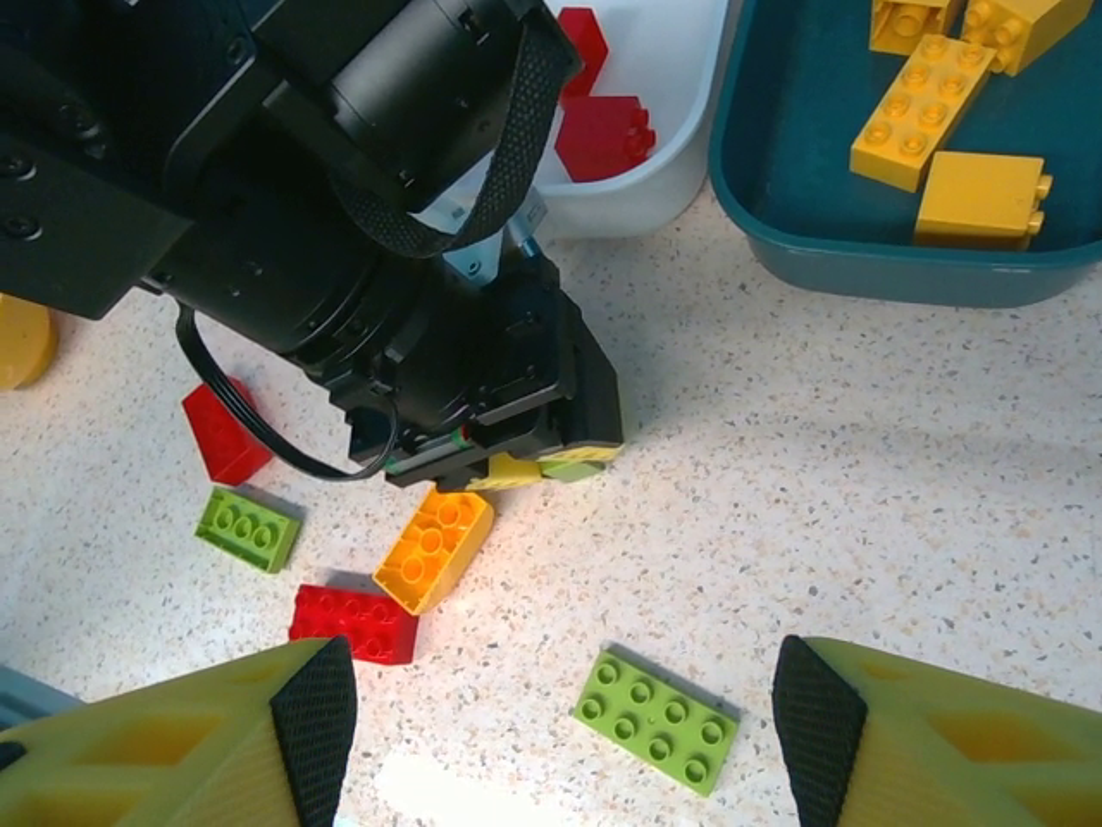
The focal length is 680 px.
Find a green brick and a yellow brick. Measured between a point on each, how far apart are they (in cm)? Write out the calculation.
Green brick: at (625, 705), depth ≈ 28.5 cm
Yellow brick: at (942, 76), depth ≈ 29.4 cm
Gap in the image plane ≈ 30.7 cm
Depth gap = 29.4 - 28.5 = 0.9 cm
Total distance = √(gap in the image plane² + depth gap²) = √(30.7² + 0.9²) = 30.7 cm
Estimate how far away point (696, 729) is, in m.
0.273
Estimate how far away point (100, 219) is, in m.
0.129
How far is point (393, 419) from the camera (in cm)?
22.8
